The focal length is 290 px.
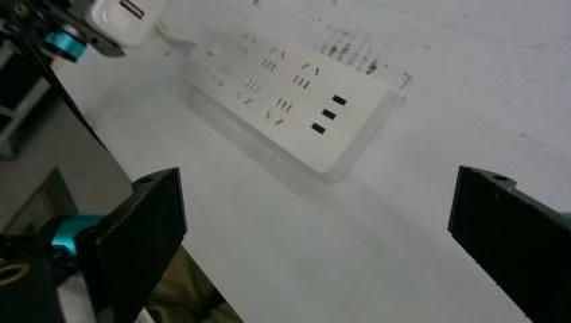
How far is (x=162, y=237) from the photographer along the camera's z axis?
3.30 inches

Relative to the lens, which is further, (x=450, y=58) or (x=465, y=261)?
(x=450, y=58)

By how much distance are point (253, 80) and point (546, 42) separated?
0.228 m

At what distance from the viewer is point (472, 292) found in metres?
0.182

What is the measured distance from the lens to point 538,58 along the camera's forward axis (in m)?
0.211

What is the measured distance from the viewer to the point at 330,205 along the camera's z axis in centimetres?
23.7

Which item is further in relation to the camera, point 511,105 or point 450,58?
point 450,58

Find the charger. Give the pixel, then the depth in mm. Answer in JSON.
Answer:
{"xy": [127, 15], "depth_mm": 157}

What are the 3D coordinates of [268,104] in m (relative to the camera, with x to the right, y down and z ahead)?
(-0.014, -0.050, 0.258)

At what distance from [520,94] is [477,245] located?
0.180 m

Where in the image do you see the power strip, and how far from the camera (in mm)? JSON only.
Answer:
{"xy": [290, 101], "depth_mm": 250}

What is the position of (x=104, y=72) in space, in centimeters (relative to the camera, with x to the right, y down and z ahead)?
(-26.9, -13.3, 43.4)

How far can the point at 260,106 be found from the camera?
0.261 m

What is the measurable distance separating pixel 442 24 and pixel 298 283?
247 mm

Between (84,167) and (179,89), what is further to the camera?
(84,167)

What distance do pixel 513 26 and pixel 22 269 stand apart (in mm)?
309

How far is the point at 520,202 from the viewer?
0.071 meters

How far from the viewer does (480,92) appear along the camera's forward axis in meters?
0.219

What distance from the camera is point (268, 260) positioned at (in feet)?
0.795
